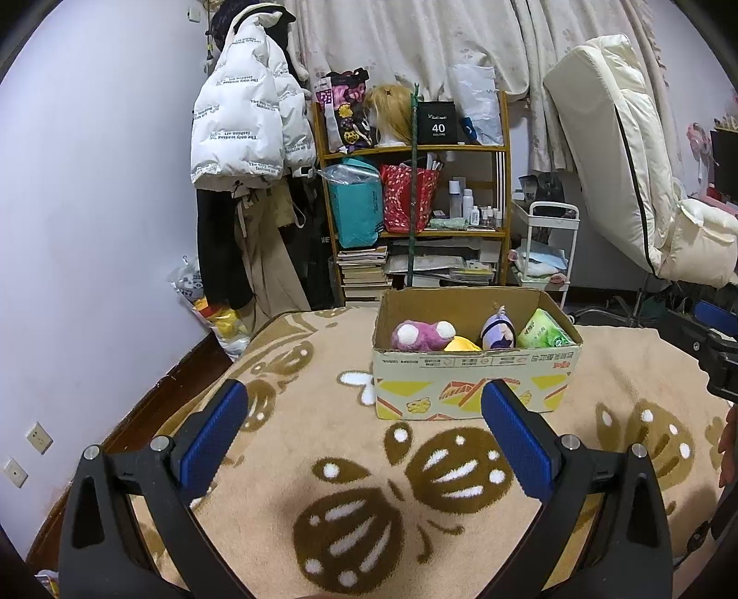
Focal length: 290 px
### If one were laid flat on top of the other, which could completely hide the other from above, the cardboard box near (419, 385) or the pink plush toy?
the cardboard box

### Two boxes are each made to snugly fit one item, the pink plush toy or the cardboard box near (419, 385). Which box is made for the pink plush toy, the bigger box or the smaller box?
the smaller box

